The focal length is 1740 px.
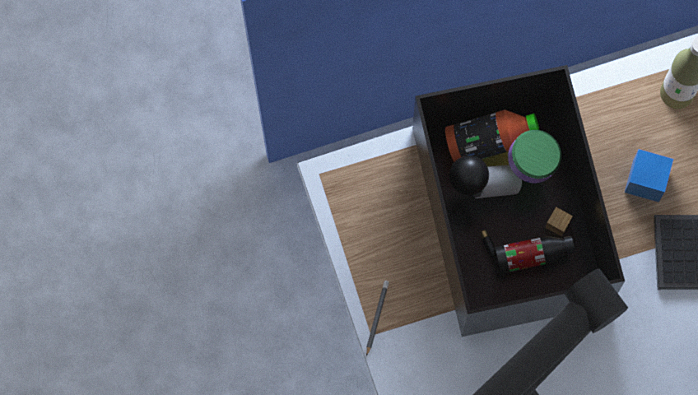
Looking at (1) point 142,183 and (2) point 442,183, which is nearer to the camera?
(2) point 442,183

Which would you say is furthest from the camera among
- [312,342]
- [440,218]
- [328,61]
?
[312,342]

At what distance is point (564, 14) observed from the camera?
3.519 m

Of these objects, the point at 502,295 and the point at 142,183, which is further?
the point at 142,183

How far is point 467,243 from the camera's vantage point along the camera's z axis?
299.6 cm

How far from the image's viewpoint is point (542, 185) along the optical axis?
3024 millimetres

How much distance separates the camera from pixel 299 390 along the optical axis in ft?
11.954

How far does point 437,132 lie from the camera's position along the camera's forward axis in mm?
3054

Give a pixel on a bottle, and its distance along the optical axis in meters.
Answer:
[487,134], 2.937 meters

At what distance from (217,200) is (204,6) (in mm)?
454

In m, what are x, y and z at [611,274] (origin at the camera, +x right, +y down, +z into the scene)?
(0.432, 0.126, 2.868)

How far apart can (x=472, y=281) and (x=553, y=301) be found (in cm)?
18.8

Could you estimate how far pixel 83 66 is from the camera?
3856 millimetres

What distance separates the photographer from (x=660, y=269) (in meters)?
2.968

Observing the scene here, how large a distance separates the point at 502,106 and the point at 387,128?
803 millimetres

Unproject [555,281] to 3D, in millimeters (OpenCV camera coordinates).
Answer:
(352, 144, 2975)

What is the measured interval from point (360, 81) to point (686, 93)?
753 mm

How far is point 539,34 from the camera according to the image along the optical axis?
140.99 inches

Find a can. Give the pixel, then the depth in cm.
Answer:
(534, 156), 290.4 cm
